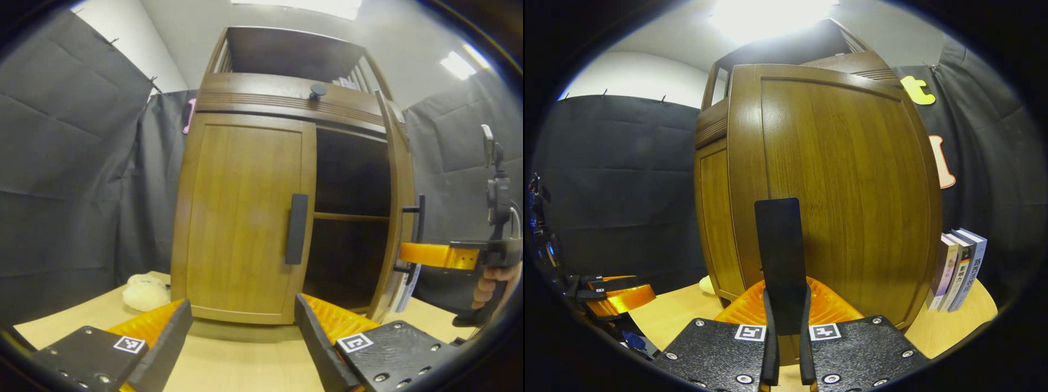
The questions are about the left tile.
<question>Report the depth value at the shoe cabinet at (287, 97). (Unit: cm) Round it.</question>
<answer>About 34 centimeters</answer>
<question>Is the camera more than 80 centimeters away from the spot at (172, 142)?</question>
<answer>Yes</answer>
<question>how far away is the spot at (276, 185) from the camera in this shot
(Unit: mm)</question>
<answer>About 329 millimeters</answer>
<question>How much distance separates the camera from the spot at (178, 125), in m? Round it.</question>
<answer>About 1.04 meters</answer>
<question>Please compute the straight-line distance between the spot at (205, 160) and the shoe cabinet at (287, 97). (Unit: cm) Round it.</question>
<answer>About 21 centimeters</answer>
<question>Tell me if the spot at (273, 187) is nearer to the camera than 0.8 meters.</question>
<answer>Yes</answer>
